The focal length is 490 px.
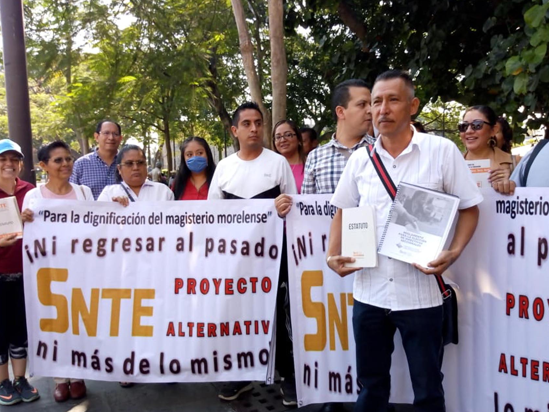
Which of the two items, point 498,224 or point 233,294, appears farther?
point 233,294

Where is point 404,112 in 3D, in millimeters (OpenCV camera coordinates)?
(594, -423, 2227)

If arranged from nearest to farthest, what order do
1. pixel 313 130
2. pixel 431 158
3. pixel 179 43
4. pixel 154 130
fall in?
pixel 431 158
pixel 313 130
pixel 179 43
pixel 154 130

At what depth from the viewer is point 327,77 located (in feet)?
25.1

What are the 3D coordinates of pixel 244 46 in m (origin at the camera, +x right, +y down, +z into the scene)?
(-0.28, -1.48, 4.60)

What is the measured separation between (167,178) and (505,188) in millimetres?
20087

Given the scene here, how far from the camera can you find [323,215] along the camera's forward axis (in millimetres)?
3024

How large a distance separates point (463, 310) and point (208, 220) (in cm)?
167

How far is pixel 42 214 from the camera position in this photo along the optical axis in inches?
132

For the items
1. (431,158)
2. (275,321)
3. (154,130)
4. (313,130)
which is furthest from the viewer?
(154,130)

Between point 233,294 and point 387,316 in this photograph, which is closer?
point 387,316

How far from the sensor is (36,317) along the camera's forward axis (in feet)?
11.0

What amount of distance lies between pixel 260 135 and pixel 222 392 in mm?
1763

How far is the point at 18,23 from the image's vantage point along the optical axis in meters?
4.57

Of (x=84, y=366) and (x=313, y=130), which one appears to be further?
(x=313, y=130)

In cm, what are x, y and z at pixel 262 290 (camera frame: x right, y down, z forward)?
(-8, 56, 323)

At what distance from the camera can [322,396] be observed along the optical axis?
9.73ft

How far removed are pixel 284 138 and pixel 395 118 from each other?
189 cm

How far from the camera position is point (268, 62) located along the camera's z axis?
1242cm

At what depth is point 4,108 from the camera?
1152 inches

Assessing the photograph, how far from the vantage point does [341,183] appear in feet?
8.19

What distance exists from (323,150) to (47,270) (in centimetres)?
201

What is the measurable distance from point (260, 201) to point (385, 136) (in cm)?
111
